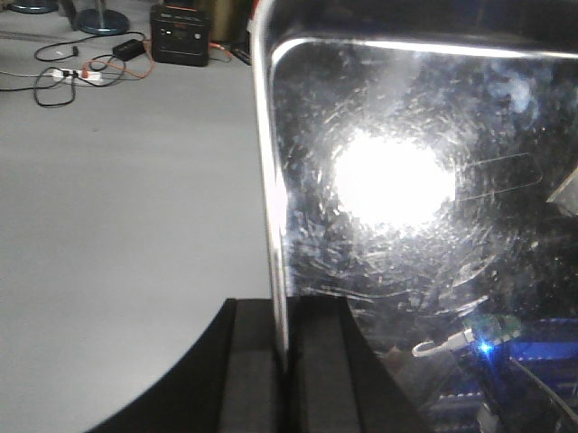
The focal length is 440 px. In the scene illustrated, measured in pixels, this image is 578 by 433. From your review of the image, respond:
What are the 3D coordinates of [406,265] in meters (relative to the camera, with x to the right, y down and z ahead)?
(0.048, 0.026, 0.168)

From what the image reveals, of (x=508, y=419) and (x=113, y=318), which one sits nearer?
(x=508, y=419)

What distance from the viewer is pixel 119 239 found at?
136.8 centimetres

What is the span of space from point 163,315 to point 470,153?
1353 millimetres

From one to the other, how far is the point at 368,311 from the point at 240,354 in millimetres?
88

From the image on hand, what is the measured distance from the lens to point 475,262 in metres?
0.181

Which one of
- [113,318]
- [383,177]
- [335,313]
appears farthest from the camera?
[113,318]

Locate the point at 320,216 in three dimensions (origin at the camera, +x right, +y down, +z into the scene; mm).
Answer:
(15, 7, 161)

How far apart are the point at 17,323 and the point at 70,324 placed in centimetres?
15.0

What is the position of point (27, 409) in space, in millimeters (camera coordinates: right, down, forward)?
(-730, 620, 1308)

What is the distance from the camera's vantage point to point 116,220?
1.403 m

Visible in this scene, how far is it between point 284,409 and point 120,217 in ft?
4.649

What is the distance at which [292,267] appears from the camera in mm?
157

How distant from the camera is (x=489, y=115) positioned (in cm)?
18.9

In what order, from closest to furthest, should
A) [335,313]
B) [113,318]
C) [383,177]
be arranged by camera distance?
[335,313] < [383,177] < [113,318]

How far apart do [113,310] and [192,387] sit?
1.352 meters

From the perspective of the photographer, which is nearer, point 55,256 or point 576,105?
point 576,105

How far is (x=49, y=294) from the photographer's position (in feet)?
4.629

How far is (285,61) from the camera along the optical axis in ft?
0.558

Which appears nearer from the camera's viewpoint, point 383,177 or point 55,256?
point 383,177

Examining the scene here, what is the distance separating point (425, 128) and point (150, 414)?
148mm

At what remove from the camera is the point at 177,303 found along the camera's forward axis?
55.56 inches

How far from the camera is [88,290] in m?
1.434
